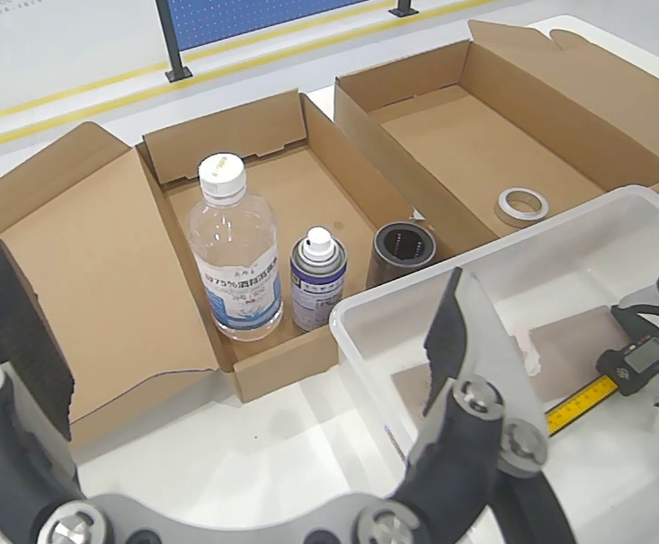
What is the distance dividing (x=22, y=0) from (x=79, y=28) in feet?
0.921

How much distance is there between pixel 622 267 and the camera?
0.445 metres

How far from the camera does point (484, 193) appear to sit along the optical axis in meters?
0.527

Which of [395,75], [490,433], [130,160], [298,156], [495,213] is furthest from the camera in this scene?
[395,75]

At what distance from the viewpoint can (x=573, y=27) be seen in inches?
30.70

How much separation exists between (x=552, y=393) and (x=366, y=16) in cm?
274.2

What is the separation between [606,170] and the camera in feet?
1.725

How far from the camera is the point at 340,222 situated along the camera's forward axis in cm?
48.9

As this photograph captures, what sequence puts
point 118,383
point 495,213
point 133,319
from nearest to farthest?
point 118,383 → point 133,319 → point 495,213

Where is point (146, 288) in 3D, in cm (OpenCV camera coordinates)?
(-15.8, 1.5, 35.5)

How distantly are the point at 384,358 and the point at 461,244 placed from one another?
5.65 inches

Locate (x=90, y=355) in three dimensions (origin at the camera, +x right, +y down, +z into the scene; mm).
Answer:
(-193, 70, 324)

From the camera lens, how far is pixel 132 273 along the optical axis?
36.7 cm

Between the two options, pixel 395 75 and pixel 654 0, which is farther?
pixel 654 0

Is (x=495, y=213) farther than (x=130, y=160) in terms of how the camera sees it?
Yes

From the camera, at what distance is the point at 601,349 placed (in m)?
0.415

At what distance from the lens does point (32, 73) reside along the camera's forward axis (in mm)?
1879

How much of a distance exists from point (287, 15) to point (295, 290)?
249.6 centimetres

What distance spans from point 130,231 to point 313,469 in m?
0.267

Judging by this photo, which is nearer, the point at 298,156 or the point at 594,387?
the point at 594,387

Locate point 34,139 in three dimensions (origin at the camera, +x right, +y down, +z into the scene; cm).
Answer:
(-144.7, -65.7, 185.0)

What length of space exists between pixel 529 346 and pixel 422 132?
1.013 ft

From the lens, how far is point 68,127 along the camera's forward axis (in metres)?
1.904
